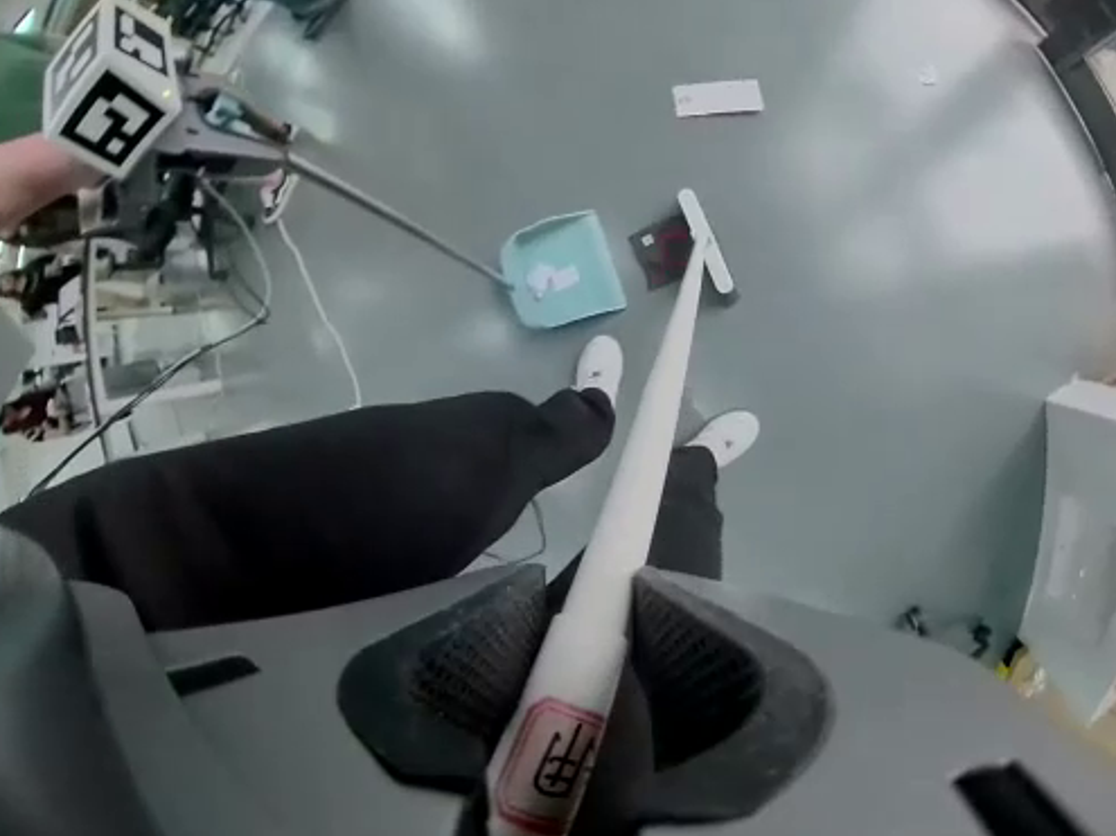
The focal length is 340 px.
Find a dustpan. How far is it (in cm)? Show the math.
Location: (558, 267)
Edge pixels: (509, 288), (610, 255)
Size in pixels = √((610 − 509)² + (288 − 255)²) = 106 px
True size ≈ 26.5 cm
Distance = focal length × true size ÷ size in pixels = 340 × 26.5 ÷ 106 = 85.0 cm
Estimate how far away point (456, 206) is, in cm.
86.6
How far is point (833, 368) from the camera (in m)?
0.70
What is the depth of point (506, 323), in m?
0.90
